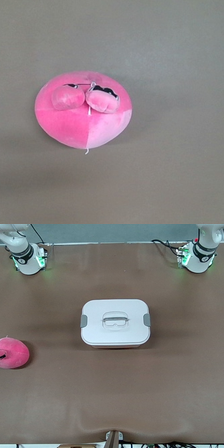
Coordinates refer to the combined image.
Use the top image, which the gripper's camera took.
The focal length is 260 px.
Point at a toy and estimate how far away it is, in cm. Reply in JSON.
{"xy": [85, 117], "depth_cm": 43.8}
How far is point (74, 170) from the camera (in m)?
0.608
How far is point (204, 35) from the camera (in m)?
0.541
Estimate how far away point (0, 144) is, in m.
0.600
